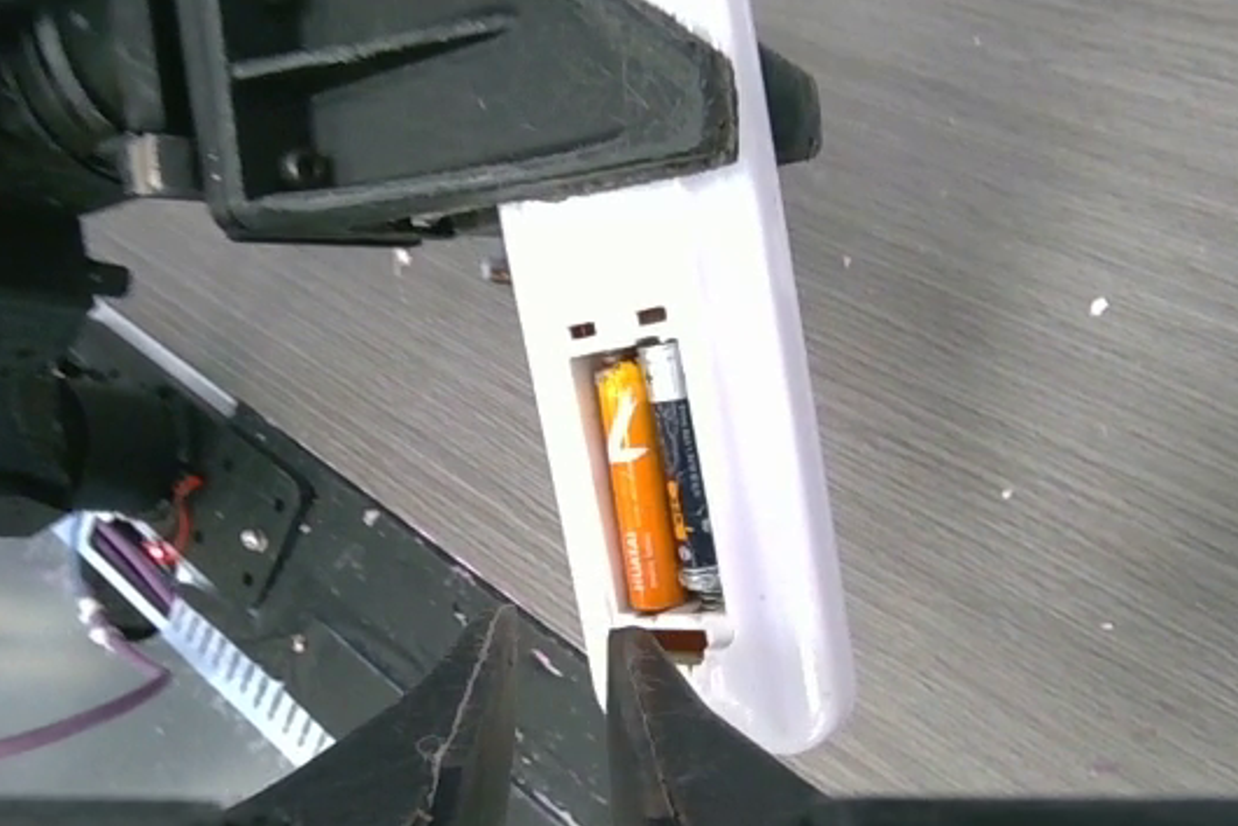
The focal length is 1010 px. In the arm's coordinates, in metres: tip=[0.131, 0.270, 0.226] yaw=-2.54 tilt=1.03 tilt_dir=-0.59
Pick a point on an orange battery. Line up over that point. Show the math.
Orange battery: at (649, 556)
Where the gripper would land: (908, 607)
Error right in the picture ≈ 0.003 m
Error up in the picture ≈ 0.014 m
Picture right, in the arm's axes = (cos(yaw), sin(yaw)) = (cos(-2.54), sin(-2.54)) = (-0.824, -0.566)
Picture up, in the arm's axes = (-sin(yaw), cos(yaw)) = (0.566, -0.824)
Move = error right × picture right + error up × picture up = 0.003 × (-0.824, -0.566) + 0.014 × (0.566, -0.824) = (0.005, -0.013) m
Target = tip + move = (0.131, 0.270) + (0.005, -0.013) = (0.136, 0.257) m
Distance to move = √(0.005² + (-0.013)²) = 0.014 m
Lined up to begin with (within 0.02 m)? 0.014 < 0.02, so yes
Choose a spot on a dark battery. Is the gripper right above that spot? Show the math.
Dark battery: at (656, 353)
Where the gripper would land: (908, 607)
Error right in the picture ≈ 0.009 m, ignoring height (the point only appears left of the landing spot because of the viewpoint)
Error up in the picture ≈ 0.046 m
Picture right, in the arm's axes = (cos(yaw), sin(yaw)) = (cos(-2.54), sin(-2.54)) = (-0.824, -0.566)
Picture up, in the arm's axes = (-sin(yaw), cos(yaw)) = (0.566, -0.824)
Move = error right × picture right + error up × picture up = 0.009 × (-0.824, -0.566) + 0.046 × (0.566, -0.824) = (0.019, -0.043) m
Target = tip + move = (0.131, 0.270) + (0.019, -0.043) = (0.150, 0.227) m
Distance to move = √(0.019² + (-0.043)²) = 0.047 m
Lined up (within 0.02 m)? 0.047 ≥ 0.02, so no
